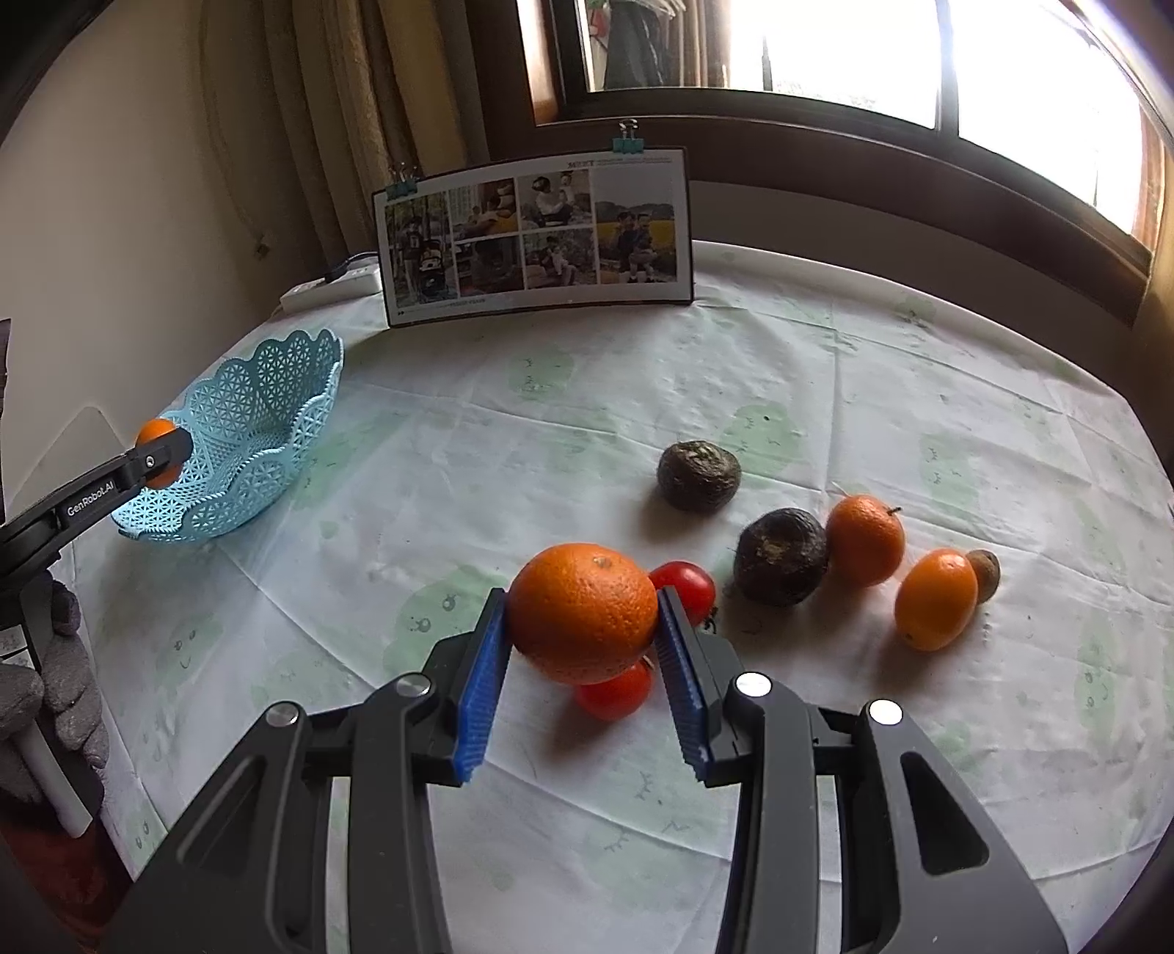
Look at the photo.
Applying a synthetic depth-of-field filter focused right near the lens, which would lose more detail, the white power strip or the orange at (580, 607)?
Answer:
The white power strip
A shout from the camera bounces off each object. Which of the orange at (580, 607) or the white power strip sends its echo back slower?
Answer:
The white power strip
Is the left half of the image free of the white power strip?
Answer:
No
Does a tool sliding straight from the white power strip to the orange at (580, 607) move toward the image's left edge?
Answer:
No
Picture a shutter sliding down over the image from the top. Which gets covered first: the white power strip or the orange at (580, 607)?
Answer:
The white power strip
